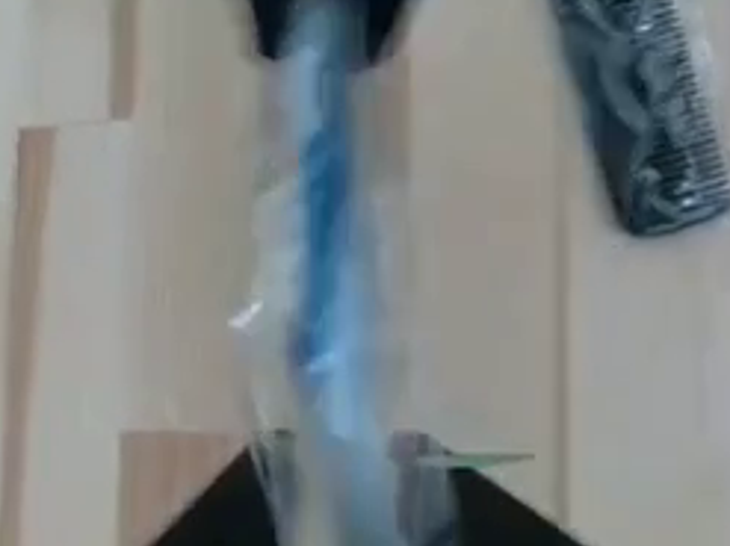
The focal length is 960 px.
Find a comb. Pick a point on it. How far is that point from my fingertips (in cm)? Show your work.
Where the fingertips would meet: at (346, 473), depth ≈ 10.9 cm
Comb: at (654, 140), depth ≈ 25.6 cm
Ahead = object depth − fingertip depth = 25.6 − 10.9 = 14.7 cm
Right of the fingertips ≈ 9.7 cm
Down from the fingertips ≈ -6.4 cm
Straight-line distance = √(ahead² + right² + down²) = √(14.7² + 9.7² + (-6.4)²) = 18.7 cm
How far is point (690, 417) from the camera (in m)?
0.25
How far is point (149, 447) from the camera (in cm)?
29.6
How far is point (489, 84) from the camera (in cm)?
27.4
